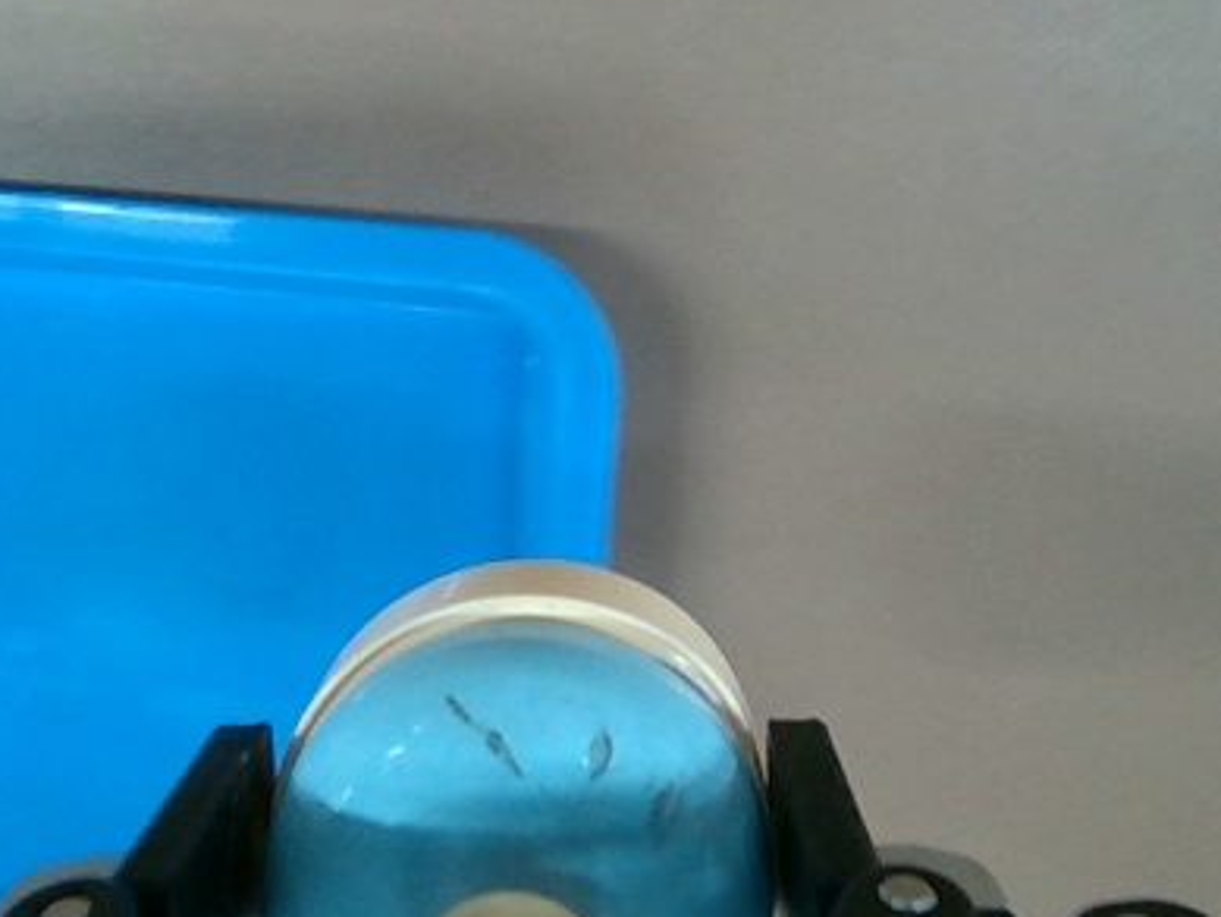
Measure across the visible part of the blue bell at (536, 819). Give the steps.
Real span ≈ 5.4 cm
Opposite edges: (274, 819), (764, 819)
Span in the image = 764 - 274 = 490 px
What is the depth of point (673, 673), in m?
0.13
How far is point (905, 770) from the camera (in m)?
0.32
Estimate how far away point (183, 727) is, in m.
0.34
